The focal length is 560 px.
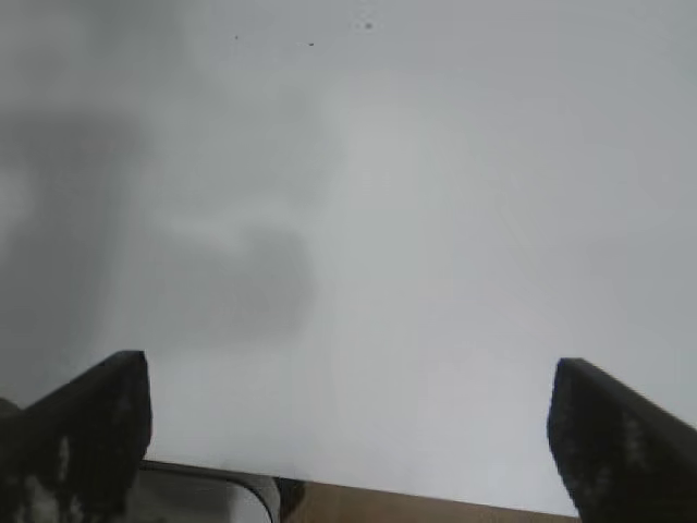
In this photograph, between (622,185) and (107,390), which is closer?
(107,390)

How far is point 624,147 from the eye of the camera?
30.8 centimetres

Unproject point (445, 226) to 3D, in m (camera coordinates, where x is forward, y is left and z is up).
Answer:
(0.303, -0.051, 0.013)

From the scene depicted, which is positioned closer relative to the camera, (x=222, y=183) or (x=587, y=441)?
(x=587, y=441)

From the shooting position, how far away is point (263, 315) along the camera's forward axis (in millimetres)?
295

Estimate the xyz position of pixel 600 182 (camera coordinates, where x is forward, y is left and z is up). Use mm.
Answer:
(306, -135, 36)

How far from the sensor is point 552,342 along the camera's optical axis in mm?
296

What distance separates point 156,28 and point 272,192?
0.11 m

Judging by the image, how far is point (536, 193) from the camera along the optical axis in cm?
30.5

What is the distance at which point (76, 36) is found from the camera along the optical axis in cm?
31.5

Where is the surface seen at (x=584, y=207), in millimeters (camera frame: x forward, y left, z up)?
(305, -126, 23)

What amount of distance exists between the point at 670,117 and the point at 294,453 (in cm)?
27.2

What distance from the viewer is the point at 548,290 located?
0.30 metres

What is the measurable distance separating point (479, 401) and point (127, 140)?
23.4 cm

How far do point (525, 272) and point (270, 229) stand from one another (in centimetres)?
13.9

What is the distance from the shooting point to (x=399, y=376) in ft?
0.96

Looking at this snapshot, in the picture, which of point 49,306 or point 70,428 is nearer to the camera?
point 70,428

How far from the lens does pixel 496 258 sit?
30.1 cm

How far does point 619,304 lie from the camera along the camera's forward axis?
11.75 inches

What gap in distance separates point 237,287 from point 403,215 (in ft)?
0.32

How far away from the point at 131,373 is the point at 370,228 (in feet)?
0.67
